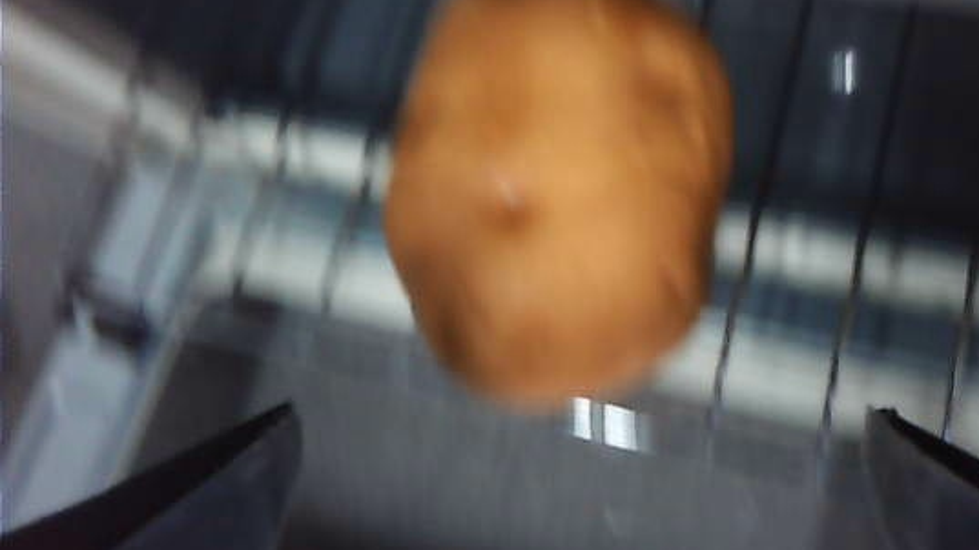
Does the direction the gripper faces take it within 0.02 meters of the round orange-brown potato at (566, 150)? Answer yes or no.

No.

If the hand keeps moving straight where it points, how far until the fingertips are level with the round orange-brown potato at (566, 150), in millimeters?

19 millimeters in the pointing direction.

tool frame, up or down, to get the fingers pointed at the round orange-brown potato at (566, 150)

Go up.

